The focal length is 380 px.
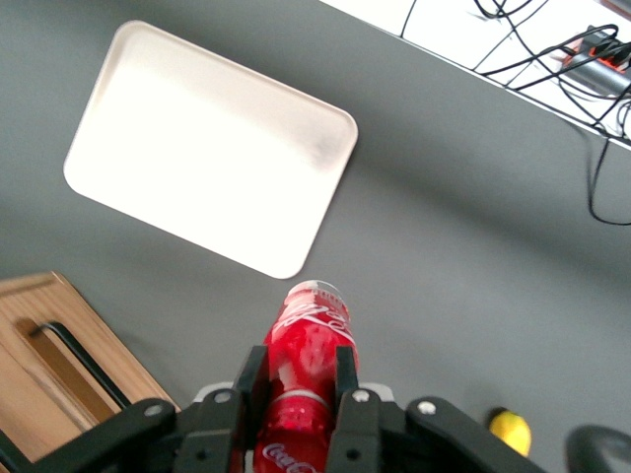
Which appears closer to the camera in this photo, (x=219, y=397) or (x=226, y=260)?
(x=219, y=397)

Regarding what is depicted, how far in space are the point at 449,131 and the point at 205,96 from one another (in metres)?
0.367

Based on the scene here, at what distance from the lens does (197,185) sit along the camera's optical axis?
56.9 cm

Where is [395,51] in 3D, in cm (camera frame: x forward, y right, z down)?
(56.0, 11.2, -27.5)

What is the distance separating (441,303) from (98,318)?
52.3 centimetres

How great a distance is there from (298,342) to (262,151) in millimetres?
455

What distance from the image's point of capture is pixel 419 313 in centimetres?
58.7

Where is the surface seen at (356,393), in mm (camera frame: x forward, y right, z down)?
(110, 10, 46)

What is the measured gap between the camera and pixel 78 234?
0.572 m

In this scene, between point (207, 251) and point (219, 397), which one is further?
point (207, 251)

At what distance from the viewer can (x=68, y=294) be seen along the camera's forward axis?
1.800 ft

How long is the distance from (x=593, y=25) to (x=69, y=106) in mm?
790

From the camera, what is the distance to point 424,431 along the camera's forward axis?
9.6 cm

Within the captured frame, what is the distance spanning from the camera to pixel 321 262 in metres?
0.580

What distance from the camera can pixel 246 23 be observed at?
55.4cm

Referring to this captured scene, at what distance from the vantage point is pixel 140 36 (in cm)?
55.3

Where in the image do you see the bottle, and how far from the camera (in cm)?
[308, 366], 14.1 cm
